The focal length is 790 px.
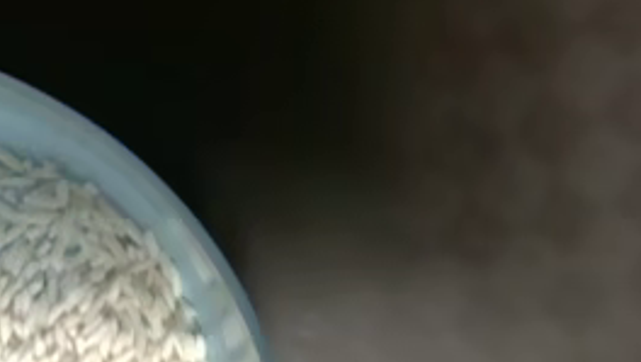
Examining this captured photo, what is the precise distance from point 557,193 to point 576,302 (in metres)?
0.022

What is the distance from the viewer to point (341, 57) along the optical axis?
0.479ft

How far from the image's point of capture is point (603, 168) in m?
0.156

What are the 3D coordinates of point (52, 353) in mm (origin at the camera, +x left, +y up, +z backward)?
(47, -30, -135)

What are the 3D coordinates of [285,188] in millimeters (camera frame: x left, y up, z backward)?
(7, -1, -148)

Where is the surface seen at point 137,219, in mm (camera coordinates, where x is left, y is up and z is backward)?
(32, -7, -136)

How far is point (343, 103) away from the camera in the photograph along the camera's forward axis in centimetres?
14.7

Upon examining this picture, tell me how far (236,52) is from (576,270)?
0.079 metres

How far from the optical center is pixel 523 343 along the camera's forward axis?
159 mm

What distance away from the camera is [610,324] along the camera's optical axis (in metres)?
0.161

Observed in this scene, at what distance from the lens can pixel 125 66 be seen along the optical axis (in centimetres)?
14.1

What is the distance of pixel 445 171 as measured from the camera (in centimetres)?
15.2

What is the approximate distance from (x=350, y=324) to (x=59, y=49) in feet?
0.245

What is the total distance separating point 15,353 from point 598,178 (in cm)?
11.3

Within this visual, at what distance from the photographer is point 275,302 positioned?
15.0 cm

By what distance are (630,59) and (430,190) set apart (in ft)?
0.148

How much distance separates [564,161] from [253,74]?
2.43 inches

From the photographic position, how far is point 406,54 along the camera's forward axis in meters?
0.148
